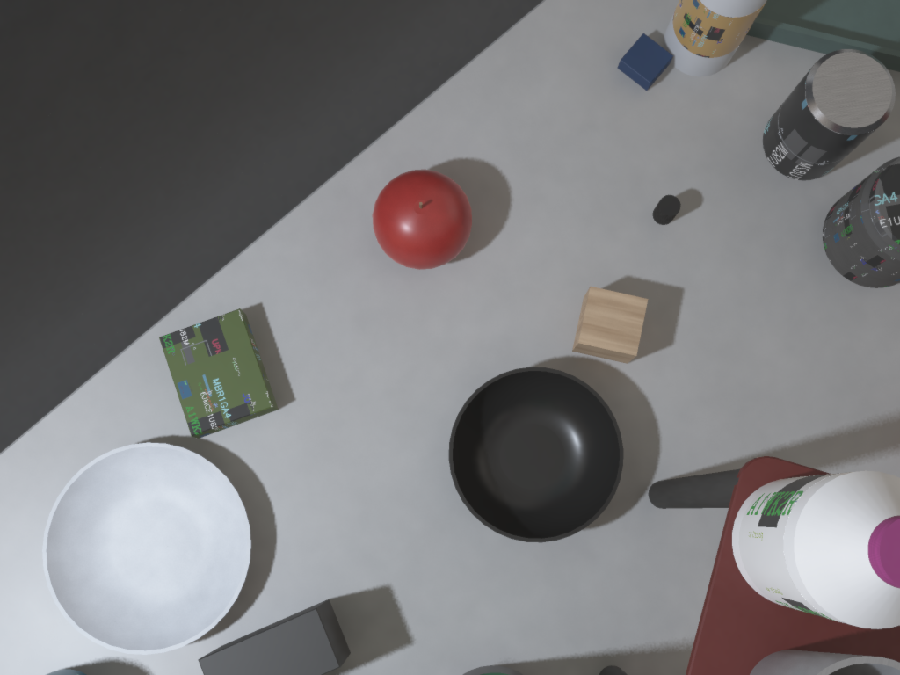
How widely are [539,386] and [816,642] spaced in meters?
0.334

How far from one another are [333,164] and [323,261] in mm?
608

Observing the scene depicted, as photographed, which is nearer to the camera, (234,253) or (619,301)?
(619,301)

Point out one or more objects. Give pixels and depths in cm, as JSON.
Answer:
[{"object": "bowl", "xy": [535, 454], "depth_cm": 89.3}, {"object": "box", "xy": [285, 647], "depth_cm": 79.4}]

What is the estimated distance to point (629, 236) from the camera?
36.38 inches

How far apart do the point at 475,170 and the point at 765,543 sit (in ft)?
1.564

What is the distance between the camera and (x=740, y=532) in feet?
1.941

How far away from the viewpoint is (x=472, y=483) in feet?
2.867

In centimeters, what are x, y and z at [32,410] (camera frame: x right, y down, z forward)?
(-53.5, 9.3, 143.6)

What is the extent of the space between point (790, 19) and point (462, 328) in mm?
384

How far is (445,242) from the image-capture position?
86.1 cm

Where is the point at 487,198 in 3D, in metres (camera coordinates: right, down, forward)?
(0.031, -0.116, 0.929)

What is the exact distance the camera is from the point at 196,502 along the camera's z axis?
88.6 centimetres

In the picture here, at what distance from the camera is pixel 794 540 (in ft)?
1.634

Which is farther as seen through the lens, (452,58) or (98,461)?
(452,58)

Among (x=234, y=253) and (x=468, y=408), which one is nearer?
(x=468, y=408)

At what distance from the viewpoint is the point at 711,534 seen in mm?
887

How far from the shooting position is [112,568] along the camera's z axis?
2.886 ft
